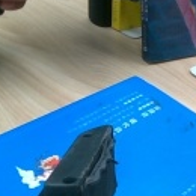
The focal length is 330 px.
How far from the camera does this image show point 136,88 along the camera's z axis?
0.263m

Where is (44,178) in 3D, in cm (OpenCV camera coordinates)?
(-2.9, 4.6, 19.2)

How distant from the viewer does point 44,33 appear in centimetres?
40.6

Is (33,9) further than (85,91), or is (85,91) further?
(33,9)

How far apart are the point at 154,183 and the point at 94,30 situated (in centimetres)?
27.1

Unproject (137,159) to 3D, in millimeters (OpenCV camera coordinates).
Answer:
(25, 38, 201)

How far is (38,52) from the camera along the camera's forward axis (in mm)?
373

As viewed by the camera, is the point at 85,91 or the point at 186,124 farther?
the point at 85,91

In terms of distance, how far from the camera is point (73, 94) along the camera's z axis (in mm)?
311

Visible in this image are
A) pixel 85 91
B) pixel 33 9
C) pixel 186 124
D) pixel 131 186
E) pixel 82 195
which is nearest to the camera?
pixel 82 195

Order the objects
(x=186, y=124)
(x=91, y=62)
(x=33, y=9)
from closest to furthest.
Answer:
1. (x=186, y=124)
2. (x=91, y=62)
3. (x=33, y=9)

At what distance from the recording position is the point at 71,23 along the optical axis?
43.4 centimetres

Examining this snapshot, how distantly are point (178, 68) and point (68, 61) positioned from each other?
11.6 cm

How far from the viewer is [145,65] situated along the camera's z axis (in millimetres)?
353

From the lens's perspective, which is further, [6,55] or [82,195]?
[6,55]

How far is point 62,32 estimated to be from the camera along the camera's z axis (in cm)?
41.3

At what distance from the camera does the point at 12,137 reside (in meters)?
0.221

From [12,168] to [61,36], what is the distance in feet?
0.760

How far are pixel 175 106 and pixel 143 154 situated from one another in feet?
0.186

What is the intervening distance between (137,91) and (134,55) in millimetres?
121

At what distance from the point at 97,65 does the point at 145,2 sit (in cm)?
8.1

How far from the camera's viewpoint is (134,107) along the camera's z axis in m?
0.243

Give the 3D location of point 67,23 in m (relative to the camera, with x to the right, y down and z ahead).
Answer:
(-0.036, -0.092, 0.434)
